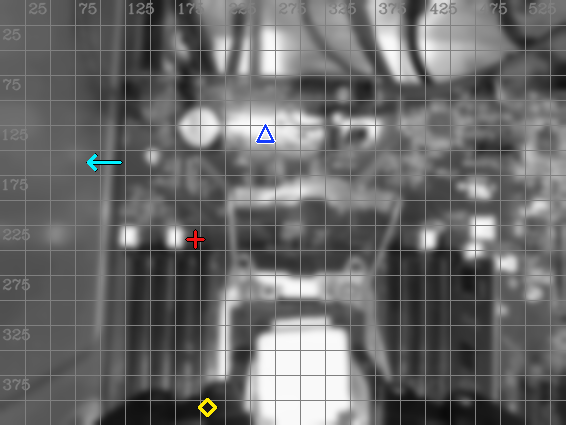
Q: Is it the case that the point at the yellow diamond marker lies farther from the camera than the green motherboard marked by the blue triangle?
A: no
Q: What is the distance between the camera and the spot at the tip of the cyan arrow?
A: 14.8 centimetres
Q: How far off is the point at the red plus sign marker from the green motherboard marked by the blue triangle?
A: 6.4 centimetres
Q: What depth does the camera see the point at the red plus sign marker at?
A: 15.7 centimetres
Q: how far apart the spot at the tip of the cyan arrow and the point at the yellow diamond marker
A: 11.1 centimetres
